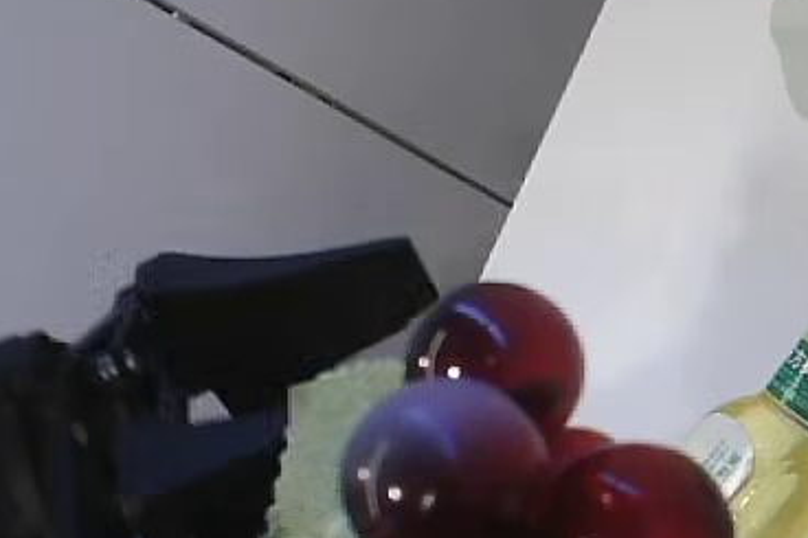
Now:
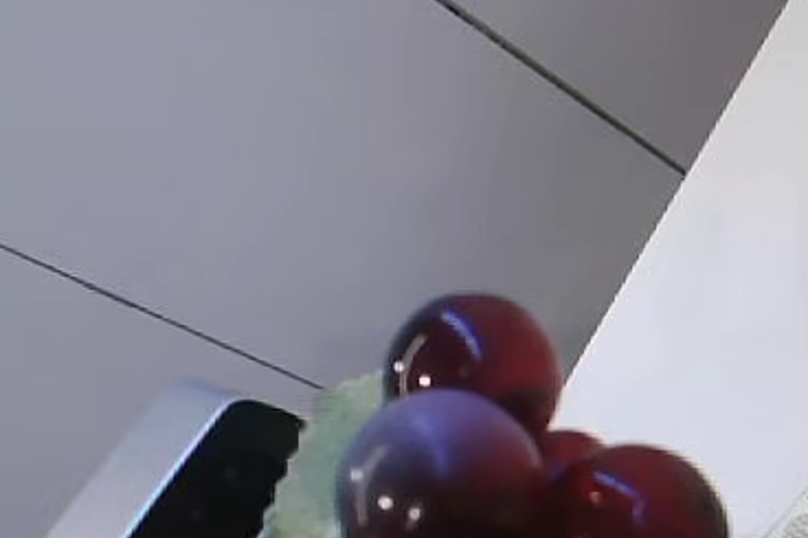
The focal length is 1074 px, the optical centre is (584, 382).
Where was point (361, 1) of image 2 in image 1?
[156, 54]
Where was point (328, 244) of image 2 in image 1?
hidden
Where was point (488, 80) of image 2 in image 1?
[300, 127]
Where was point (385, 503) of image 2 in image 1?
moved
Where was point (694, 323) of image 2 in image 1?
hidden
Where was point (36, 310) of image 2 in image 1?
out of view
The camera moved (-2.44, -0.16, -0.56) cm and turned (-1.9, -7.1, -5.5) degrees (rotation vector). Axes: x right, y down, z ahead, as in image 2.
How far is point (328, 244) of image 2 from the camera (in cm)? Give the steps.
Same point in image 1: hidden, so can't triangulate
Estimated depth ≈ 123.9 cm
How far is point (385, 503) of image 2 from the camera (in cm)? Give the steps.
Same point in image 1: it moved, so can't triangulate
Estimated depth ≈ 9.8 cm
